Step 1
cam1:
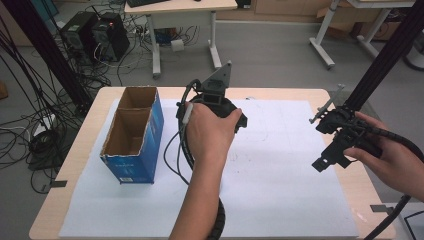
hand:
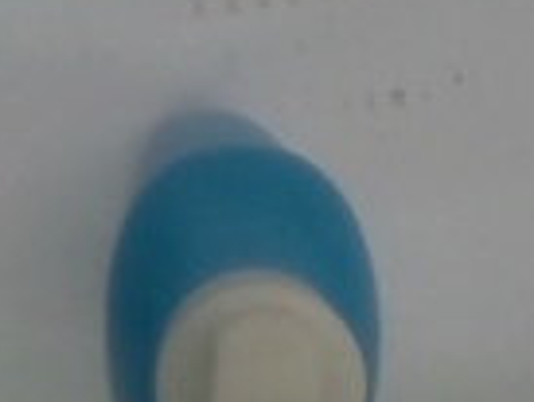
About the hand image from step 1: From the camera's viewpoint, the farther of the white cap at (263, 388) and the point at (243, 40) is the point at (243, 40).
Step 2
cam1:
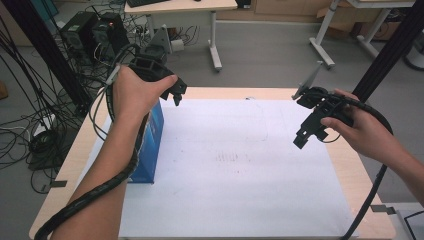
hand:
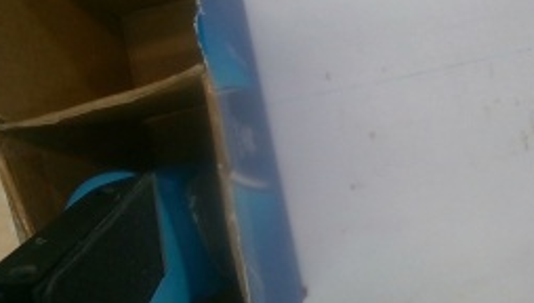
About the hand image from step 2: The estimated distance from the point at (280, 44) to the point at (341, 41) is 2 inches.
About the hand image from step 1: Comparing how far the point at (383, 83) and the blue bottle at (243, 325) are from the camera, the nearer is the blue bottle at (243, 325).
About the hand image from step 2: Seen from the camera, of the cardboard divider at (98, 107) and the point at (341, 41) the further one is the point at (341, 41).
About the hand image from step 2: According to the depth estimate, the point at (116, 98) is 8 inches from the camera.
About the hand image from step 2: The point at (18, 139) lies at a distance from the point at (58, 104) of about 2 inches.
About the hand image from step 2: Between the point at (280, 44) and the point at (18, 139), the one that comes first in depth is the point at (18, 139).
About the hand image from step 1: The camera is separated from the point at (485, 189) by 13 inches.
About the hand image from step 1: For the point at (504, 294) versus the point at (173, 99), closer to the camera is the point at (173, 99).
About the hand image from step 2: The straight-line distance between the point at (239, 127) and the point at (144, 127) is 6 inches.
